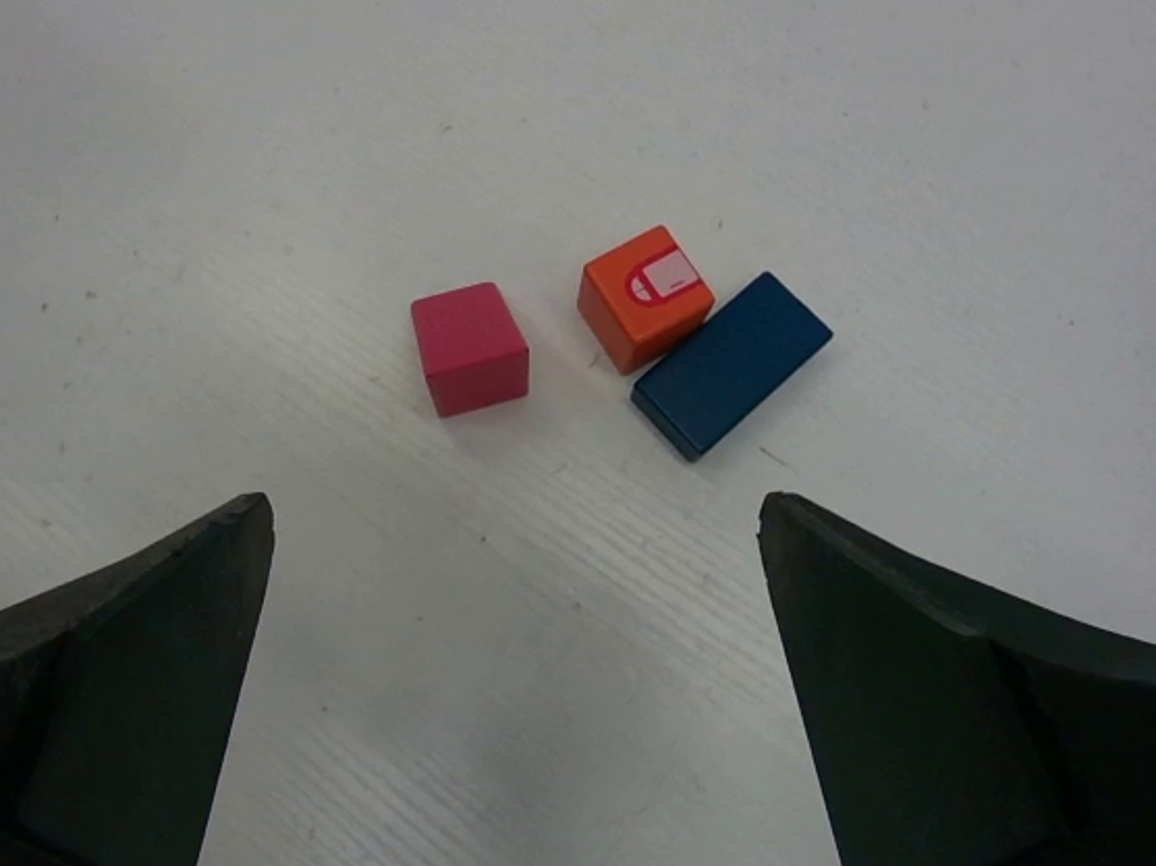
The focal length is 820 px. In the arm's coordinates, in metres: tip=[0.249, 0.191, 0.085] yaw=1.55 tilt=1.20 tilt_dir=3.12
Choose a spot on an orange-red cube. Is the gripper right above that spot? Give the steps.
Orange-red cube: pixel (644, 298)
Going straight down, the gripper lands at: (524, 561)
Gap right in the picture ~ 0.035 m
Gap up in the picture ~ 0.072 m
Picture right, in the arm's axes = (cos(yaw), sin(yaw)) = (cos(1.55), sin(1.55)) = (0.021, 1.000)
Picture up, in the arm's axes = (-sin(yaw), cos(yaw)) = (-1.000, 0.021)
Move = gap right * picture right + gap up * picture up = 0.035 * (0.021, 1.000) + 0.072 * (-1.000, 0.021) = (-0.071, 0.037) m
Target = tip + move = (0.249, 0.191) + (-0.071, 0.037) = (0.178, 0.228) m
Length of the move = sqrt((-0.071)**2 + 0.037**2) = 0.080 m
Lined up (within 0.02 m)? 0.080 >= 0.02, so no
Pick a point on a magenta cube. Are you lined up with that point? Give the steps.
Magenta cube: pixel (474, 345)
Going straight down, the gripper lands at: (524, 561)
Gap right in the picture ~ -0.014 m
Gap up in the picture ~ 0.057 m
Picture right, in the arm's axes = (cos(yaw), sin(yaw)) = (cos(1.55), sin(1.55)) = (0.021, 1.000)
Picture up, in the arm's axes = (-sin(yaw), cos(yaw)) = (-1.000, 0.021)
Move = gap right * picture right + gap up * picture up = -0.014 * (0.021, 1.000) + 0.057 * (-1.000, 0.021) = (-0.057, -0.013) m
Target = tip + move = (0.249, 0.191) + (-0.057, -0.013) = (0.192, 0.178) m
Length of the move = sqrt((-0.057)**2 + (-0.013)**2) = 0.058 m
Lined up (within 0.02 m)? 0.058 >= 0.02, so no
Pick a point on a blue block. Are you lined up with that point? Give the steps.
Blue block: pixel (712, 381)
Going straight down, the gripper lands at: (524, 561)
Gap right in the picture ~ 0.056 m
Gap up in the picture ~ 0.052 m
Picture right, in the arm's axes = (cos(yaw), sin(yaw)) = (cos(1.55), sin(1.55)) = (0.021, 1.000)
Picture up, in the arm's axes = (-sin(yaw), cos(yaw)) = (-1.000, 0.021)
Move = gap right * picture right + gap up * picture up = 0.056 * (0.021, 1.000) + 0.052 * (-1.000, 0.021) = (-0.051, 0.057) m
Target = tip + move = (0.249, 0.191) + (-0.051, 0.057) = (0.198, 0.248) m
Length of the move = sqrt((-0.051)**2 + 0.057**2) = 0.076 m
Lined up (within 0.02 m)? 0.076 >= 0.02, so no
